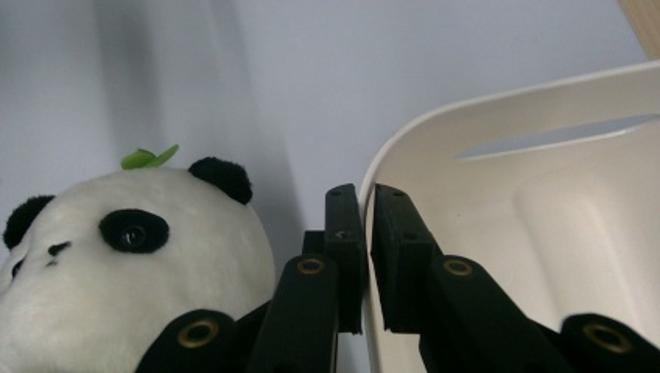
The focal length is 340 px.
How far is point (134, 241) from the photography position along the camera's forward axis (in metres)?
0.146

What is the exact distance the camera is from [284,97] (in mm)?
262

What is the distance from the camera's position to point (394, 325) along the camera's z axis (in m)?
0.078

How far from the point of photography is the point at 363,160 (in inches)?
9.71

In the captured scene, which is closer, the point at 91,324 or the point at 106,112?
the point at 91,324

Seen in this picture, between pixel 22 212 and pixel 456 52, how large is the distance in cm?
30.2

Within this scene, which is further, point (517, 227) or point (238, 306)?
point (517, 227)

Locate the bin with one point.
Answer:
[545,216]

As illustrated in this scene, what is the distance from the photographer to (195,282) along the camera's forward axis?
14.6 centimetres

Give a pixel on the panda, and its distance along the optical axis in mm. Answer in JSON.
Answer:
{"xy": [117, 263], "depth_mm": 138}

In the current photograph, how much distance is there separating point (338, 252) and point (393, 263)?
0.041 feet

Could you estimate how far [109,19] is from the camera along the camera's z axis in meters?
0.290

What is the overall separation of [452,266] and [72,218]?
0.156 meters

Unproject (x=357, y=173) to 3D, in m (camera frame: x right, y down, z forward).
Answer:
(0.020, -0.009, 0.245)

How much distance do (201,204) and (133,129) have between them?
5.78 inches

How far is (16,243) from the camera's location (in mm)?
181

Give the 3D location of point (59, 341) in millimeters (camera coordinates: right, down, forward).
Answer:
(-100, 57, 124)

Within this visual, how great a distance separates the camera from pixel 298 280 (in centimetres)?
6.6

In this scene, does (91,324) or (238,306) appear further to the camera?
(238,306)
